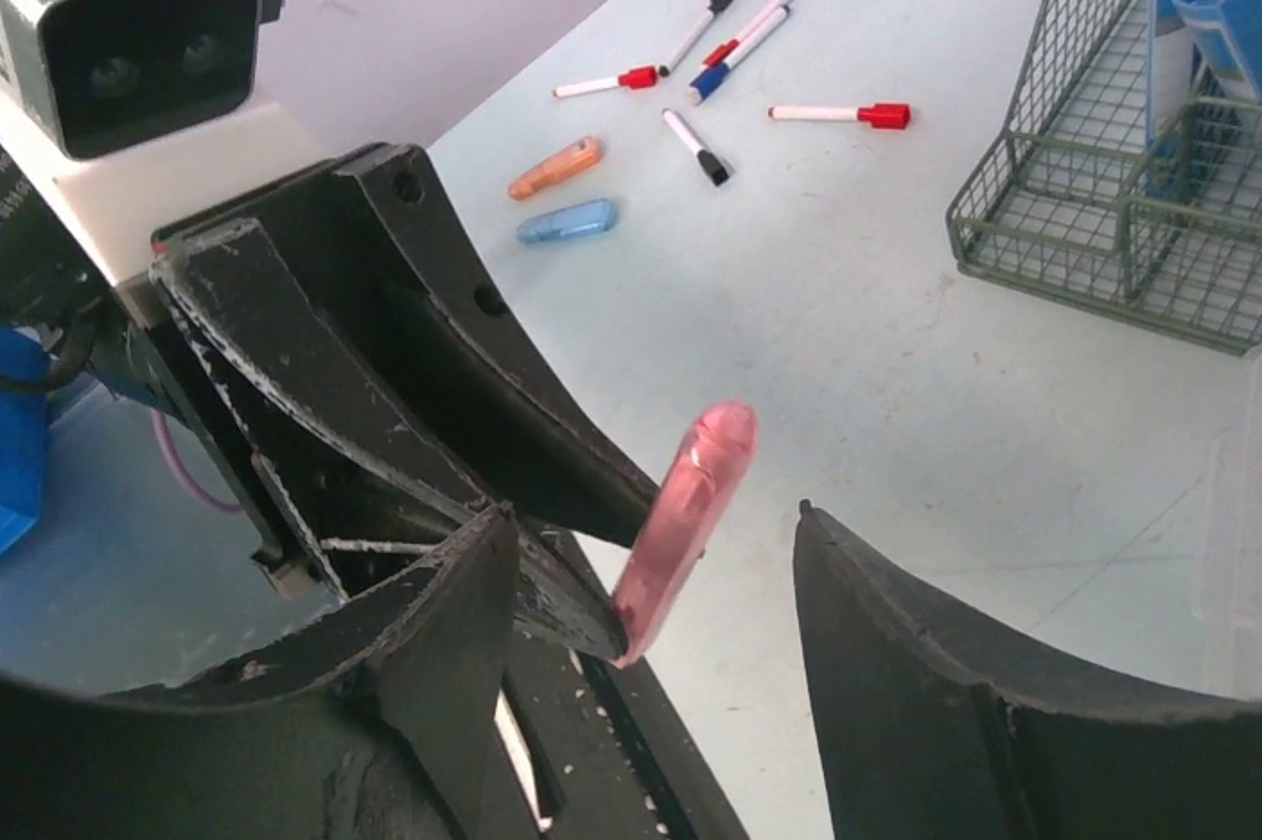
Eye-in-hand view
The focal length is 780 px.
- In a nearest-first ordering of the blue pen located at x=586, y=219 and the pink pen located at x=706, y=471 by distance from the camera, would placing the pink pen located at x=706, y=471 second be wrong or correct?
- wrong
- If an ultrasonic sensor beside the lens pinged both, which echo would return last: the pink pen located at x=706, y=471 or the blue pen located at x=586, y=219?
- the blue pen
